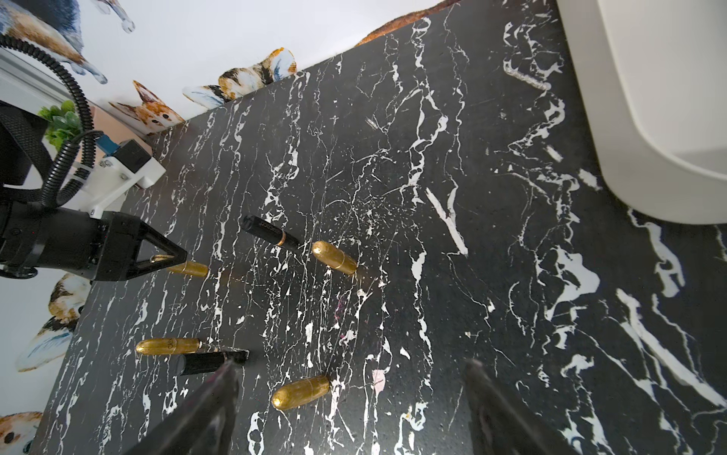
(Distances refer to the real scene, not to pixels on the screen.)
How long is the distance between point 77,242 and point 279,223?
0.203 meters

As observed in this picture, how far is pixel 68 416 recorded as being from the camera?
1.470ft

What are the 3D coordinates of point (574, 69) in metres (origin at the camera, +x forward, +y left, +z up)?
(0.255, -0.224, 0.150)

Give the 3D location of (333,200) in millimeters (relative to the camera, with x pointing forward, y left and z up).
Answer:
(341, 26, 37)

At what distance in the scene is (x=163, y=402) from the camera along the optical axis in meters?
0.359

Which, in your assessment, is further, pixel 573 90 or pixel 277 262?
pixel 277 262

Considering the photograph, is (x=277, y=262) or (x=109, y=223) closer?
(x=109, y=223)

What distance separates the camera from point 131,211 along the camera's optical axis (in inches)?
23.31

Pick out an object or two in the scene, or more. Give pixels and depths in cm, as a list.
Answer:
- cream plastic tray [630, 157]: 16.7 cm

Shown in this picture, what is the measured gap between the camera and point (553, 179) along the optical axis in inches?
9.17

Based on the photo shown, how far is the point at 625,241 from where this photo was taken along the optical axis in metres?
0.198

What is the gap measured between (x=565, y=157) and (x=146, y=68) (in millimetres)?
745

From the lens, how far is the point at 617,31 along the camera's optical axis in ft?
0.569

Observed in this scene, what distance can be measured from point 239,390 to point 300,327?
8.66 inches

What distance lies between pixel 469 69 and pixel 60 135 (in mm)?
756

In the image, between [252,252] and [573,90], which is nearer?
[573,90]

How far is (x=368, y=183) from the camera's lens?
0.324 m

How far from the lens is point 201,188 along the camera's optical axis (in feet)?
1.610
